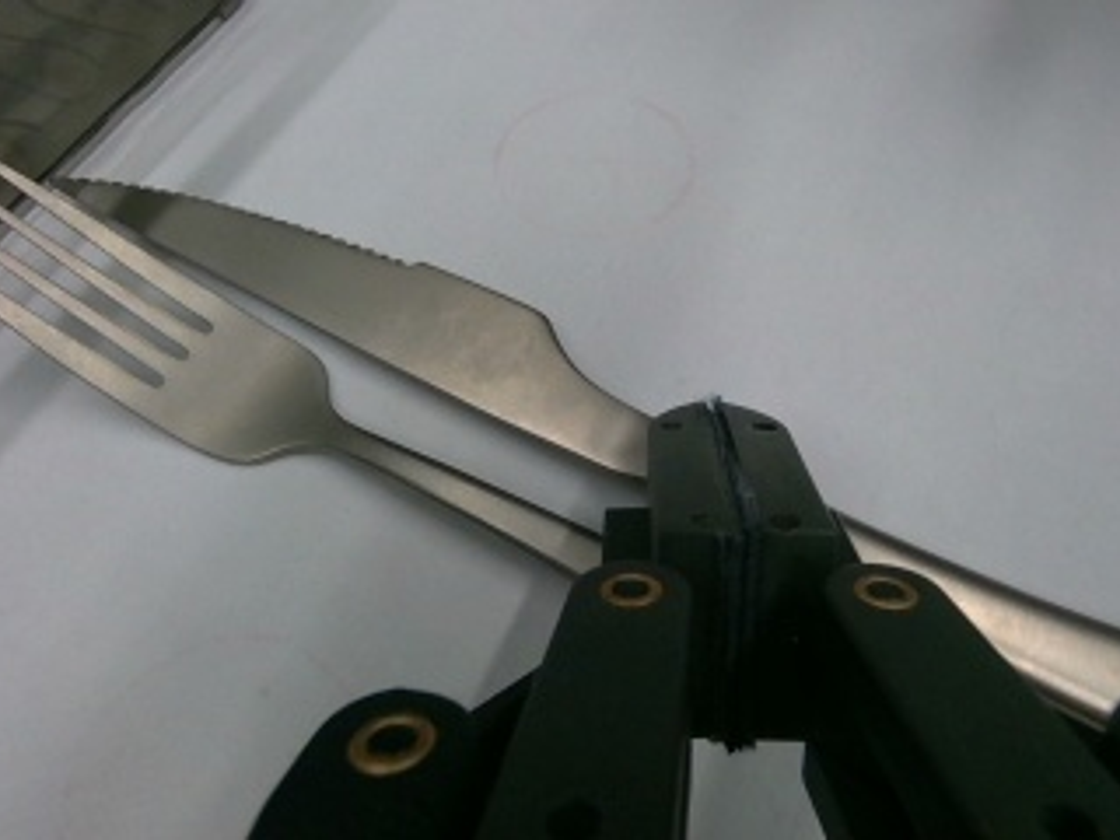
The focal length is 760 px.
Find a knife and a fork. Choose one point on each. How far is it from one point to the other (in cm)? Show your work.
Knife: at (439, 327), depth: about 13.0 cm
Fork: at (218, 376), depth: about 12.7 cm
Difference in the image plane: about 3.7 cm
Depth difference = 13.0 - 12.7 = 0.3 cm
Total distance = sqrt(difference in the image plane^2 + depth difference^2) = sqrt(3.7^2 + 0.3^2) = 3.7 cm
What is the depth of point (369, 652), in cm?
10.8
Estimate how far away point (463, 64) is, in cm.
16.6
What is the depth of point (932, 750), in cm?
5.2
